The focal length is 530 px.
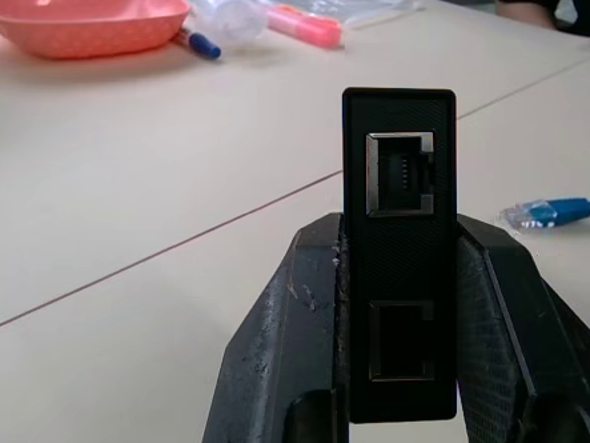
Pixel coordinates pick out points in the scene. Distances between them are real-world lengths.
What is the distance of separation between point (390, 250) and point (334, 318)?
2.4 cm

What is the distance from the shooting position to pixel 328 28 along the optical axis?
53.1cm

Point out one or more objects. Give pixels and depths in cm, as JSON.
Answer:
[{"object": "small flat matte-black rectangular box", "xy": [398, 251], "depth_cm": 8.5}]

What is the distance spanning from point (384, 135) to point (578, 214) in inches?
8.97

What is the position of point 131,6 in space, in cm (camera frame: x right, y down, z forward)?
(-16.4, -21.7, 53.3)

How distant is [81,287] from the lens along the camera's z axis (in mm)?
225

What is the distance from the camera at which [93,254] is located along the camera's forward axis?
0.792ft

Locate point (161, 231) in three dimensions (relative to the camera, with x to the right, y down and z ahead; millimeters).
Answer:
(-63, 4, 258)

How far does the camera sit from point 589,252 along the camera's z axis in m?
0.249

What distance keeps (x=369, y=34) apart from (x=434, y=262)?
57.1 centimetres

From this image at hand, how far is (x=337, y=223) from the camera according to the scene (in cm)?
8.7

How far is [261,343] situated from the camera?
0.067 meters

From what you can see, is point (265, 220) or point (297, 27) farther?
point (297, 27)

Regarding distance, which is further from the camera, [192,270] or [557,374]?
[192,270]

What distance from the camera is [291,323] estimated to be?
0.065 metres

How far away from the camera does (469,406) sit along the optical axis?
0.079 metres

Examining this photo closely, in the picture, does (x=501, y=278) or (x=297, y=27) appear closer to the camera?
(x=501, y=278)
